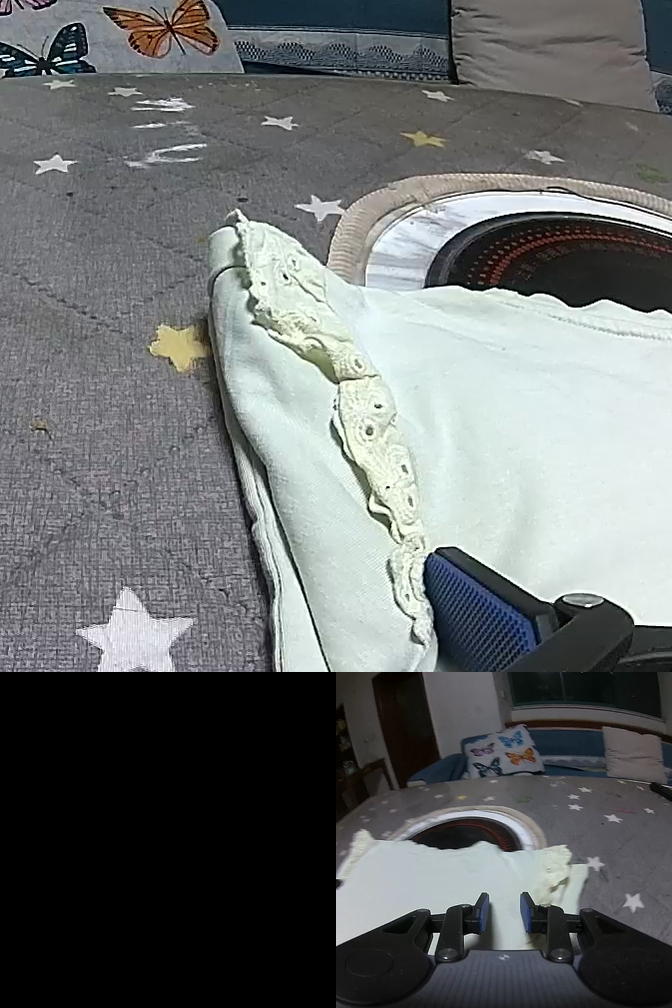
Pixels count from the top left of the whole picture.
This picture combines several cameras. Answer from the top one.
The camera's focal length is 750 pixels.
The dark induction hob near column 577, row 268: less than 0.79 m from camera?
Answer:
Yes.
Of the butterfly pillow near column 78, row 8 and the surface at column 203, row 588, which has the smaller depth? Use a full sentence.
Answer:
Out of the butterfly pillow near column 78, row 8 and the surface at column 203, row 588, closest to the camera is the surface at column 203, row 588.
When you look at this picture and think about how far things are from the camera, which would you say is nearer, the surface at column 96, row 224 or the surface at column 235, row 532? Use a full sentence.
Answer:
Looking at the surface at column 96, row 224 and the surface at column 235, row 532, the camera sits closer to the surface at column 235, row 532.
